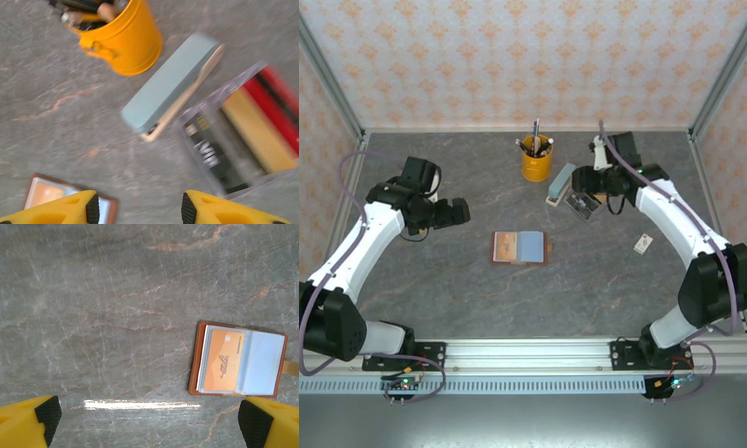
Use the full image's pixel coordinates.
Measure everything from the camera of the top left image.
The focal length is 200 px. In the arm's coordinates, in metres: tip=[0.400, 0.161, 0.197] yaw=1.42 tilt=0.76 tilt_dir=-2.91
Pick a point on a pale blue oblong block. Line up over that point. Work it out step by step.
Pale blue oblong block: pixel (171, 88)
Going straight down, the gripper lands at: (186, 181)
Gap right in the image ≈ -0.004 m
Gap up in the image ≈ 0.102 m
Image right, in the arm's axes = (cos(yaw), sin(yaw)) = (cos(1.42), sin(1.42)) = (0.150, 0.989)
Image up, in the arm's axes = (-sin(yaw), cos(yaw)) = (-0.989, 0.150)
Move = gap right · image right + gap up · image up = -0.004 · (0.150, 0.989) + 0.102 · (-0.989, 0.150) = (-0.101, 0.011) m
New position = tip + move = (0.400, 0.161) + (-0.101, 0.011) = (0.299, 0.172) m
Distance to move = √((-0.101)² + 0.011²) = 0.102 m
Lined up to begin with (within 0.02 m)? 0.102 ≥ 0.02, so no
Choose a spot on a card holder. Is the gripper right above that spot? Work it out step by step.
Card holder: pixel (50, 189)
Going straight down, the gripper lands at: (186, 181)
Gap right in the image ≈ -0.205 m
Gap up in the image ≈ -0.015 m
Image right, in the arm's axes = (cos(yaw), sin(yaw)) = (cos(1.42), sin(1.42)) = (0.150, 0.989)
Image up, in the arm's axes = (-sin(yaw), cos(yaw)) = (-0.989, 0.150)
Move = gap right · image right + gap up · image up = -0.205 · (0.150, 0.989) + (-0.015) · (-0.989, 0.150) = (-0.016, -0.205) m
New position = tip + move = (0.400, 0.161) + (-0.016, -0.205) = (0.384, -0.044) m
Distance to move = √((-0.016)² + (-0.205)²) = 0.206 m
Lined up (within 0.02 m)? 0.206 ≥ 0.02, so no
